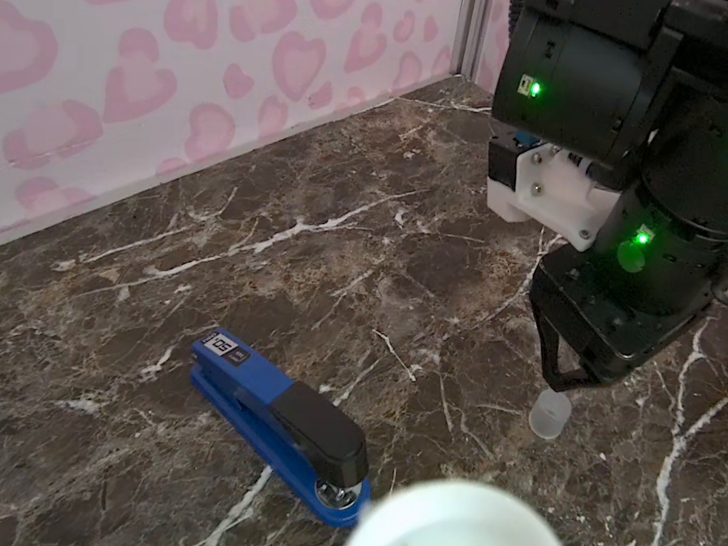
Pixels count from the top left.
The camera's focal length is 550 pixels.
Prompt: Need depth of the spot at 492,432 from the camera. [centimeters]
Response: I'd say 38.9 cm.

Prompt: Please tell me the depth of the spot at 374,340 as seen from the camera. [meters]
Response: The camera is 0.440 m from the spot at 374,340.

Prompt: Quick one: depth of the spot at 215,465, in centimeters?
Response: Approximately 36.5 cm.

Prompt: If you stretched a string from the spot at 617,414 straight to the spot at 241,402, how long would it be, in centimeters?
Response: Approximately 28.0 cm.

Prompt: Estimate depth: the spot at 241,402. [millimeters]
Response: 376 mm, roughly.

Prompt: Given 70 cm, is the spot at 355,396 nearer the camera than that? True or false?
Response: true

